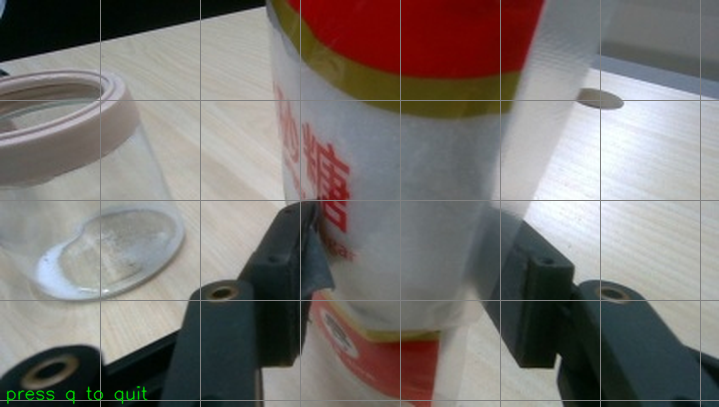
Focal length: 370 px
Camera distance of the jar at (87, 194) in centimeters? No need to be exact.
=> 16 cm
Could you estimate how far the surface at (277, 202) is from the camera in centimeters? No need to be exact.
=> 25 cm
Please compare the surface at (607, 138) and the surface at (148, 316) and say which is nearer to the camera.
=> the surface at (148, 316)
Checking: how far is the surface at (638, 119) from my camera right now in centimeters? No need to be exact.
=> 33 cm
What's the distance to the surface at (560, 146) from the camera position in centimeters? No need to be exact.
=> 30 cm
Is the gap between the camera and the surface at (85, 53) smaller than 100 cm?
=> yep
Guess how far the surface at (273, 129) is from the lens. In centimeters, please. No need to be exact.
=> 33 cm
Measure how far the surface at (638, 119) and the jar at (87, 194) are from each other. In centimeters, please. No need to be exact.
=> 42 cm
